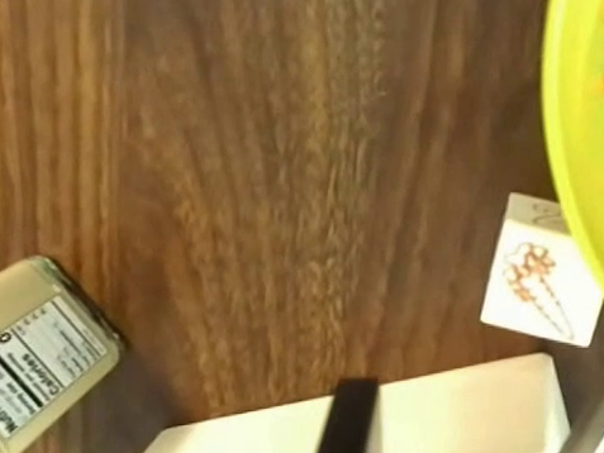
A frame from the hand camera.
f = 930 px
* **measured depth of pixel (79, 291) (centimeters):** 30.7
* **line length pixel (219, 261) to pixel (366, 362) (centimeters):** 5.5
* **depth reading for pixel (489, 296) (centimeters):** 24.3
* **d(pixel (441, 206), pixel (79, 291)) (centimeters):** 11.9
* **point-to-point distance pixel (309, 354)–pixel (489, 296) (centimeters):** 7.4
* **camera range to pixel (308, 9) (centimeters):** 26.5
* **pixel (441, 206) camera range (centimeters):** 27.0
